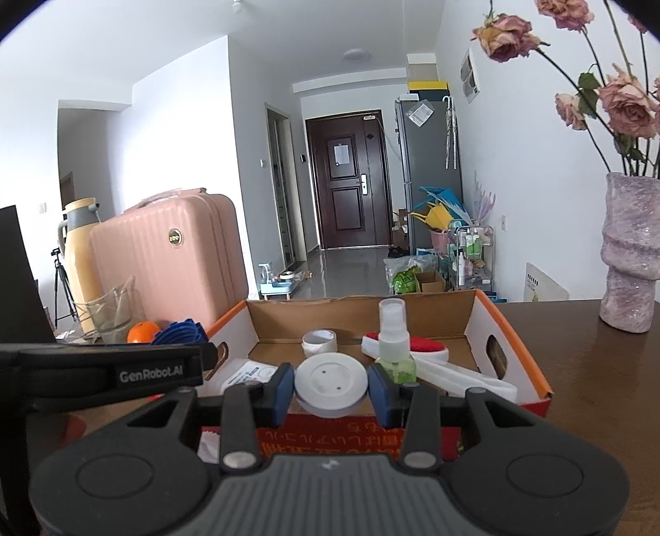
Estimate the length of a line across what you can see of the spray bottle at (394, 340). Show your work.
True size ≈ 2.2 cm
Endpoints: (378, 344), (409, 338)
Size in the image = √((409 - 378)² + (344 - 338)²) = 32 px
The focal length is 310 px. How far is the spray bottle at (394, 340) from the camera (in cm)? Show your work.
Depth = focal length × true size / size in the image = 310 × 2.2 / 32 = 21.3 cm
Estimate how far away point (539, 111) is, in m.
0.852
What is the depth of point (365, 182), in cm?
448.4
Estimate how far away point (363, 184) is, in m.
4.504
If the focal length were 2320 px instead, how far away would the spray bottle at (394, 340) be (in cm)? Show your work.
Depth = focal length × true size / size in the image = 2320 × 2.2 / 32 = 159.5 cm
